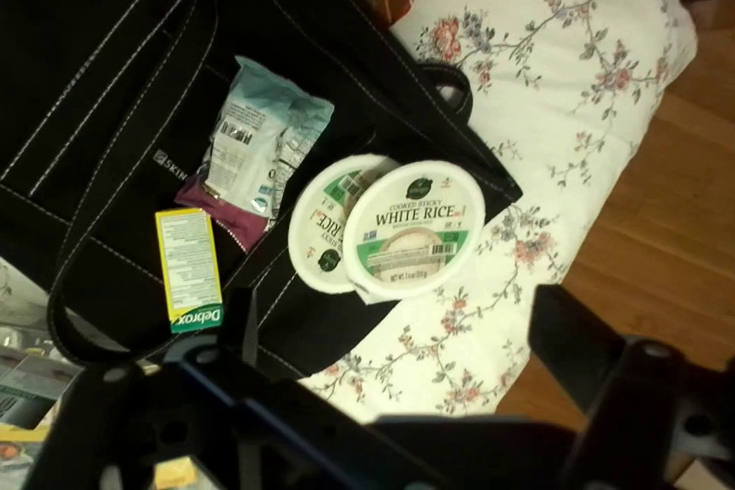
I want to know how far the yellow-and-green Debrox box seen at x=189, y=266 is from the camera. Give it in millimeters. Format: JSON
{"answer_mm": 439}
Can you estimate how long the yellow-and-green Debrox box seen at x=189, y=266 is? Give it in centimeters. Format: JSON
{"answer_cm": 10.4}
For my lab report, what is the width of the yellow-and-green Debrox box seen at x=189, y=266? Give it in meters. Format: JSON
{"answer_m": 0.046}
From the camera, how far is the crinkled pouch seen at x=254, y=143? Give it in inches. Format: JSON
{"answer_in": 15.6}
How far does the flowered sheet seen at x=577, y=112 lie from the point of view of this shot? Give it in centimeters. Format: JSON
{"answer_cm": 48.4}
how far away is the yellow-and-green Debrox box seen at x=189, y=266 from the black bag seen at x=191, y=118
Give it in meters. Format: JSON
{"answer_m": 0.131}
